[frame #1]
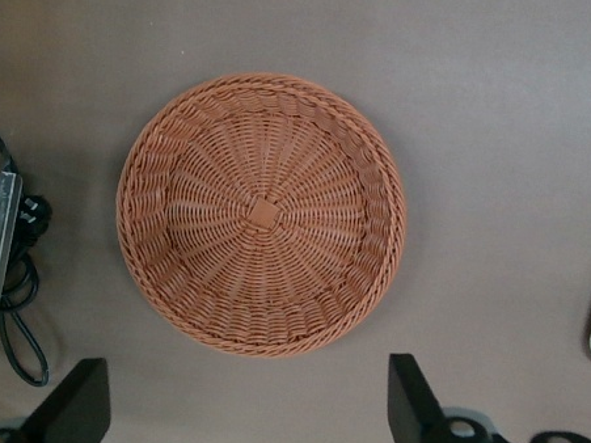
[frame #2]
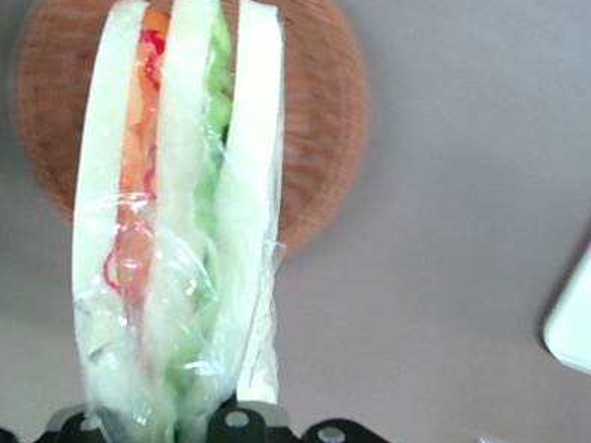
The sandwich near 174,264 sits twelve centimetres from the camera.
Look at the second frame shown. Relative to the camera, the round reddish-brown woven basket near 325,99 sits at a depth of forty-nine centimetres.
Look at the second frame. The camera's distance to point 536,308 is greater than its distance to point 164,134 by forty-six centimetres.
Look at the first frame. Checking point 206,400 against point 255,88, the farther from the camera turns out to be point 206,400.
